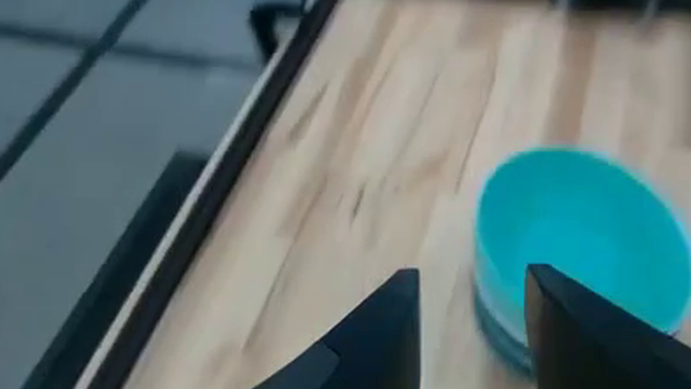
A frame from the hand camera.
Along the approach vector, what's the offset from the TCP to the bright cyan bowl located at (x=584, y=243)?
Approximately 30.0 centimetres.
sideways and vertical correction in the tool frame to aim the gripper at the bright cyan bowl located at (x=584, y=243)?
11.7 centimetres right, 13.1 centimetres down.
